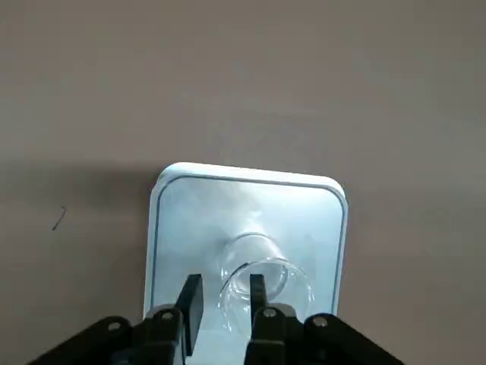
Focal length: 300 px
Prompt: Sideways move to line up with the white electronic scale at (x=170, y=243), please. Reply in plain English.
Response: About 4.3cm to the left, I think.

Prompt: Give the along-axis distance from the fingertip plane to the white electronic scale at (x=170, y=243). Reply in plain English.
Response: 5.1cm or so.

